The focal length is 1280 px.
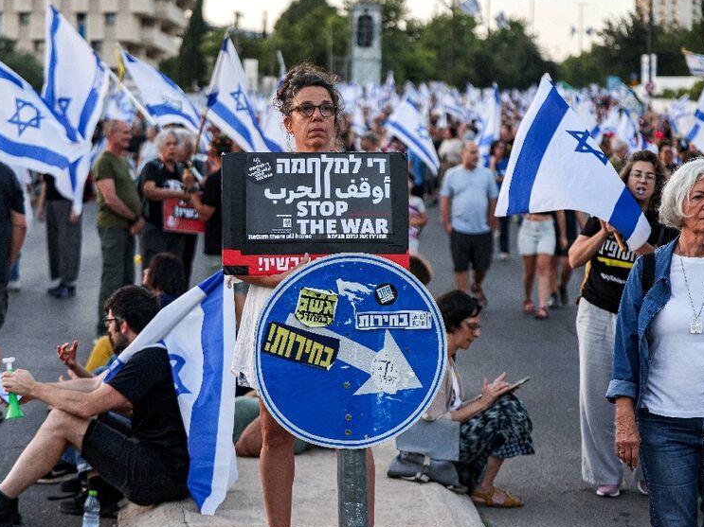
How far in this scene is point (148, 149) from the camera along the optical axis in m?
20.3

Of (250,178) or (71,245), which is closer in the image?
(250,178)

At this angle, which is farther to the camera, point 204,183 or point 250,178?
point 204,183

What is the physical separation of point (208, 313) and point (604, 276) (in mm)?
2119

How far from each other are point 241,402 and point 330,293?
3737 mm

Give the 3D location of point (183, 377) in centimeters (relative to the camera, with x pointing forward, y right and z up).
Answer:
(589, -78, -52)

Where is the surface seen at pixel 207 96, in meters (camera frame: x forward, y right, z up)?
(12.28, -1.38, 1.60)

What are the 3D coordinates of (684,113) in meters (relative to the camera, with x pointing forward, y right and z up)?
(27.78, 7.21, 3.26)

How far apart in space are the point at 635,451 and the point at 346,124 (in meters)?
1.80

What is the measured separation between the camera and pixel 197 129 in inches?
540

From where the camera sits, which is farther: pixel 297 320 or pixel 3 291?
pixel 3 291

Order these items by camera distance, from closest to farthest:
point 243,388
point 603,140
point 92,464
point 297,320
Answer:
point 297,320
point 92,464
point 243,388
point 603,140

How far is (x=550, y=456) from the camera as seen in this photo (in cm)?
755

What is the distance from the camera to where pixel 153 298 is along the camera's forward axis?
22.2 feet

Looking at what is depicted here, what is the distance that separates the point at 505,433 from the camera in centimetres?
651

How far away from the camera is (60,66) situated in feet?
40.0

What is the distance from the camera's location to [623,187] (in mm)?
5847

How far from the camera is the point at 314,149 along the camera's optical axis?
14.9 feet

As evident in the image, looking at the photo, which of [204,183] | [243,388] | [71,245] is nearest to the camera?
[243,388]

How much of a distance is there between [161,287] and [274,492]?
13.2ft

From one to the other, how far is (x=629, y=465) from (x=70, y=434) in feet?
8.52

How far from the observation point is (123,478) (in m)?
5.88

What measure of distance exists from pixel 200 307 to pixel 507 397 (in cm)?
180
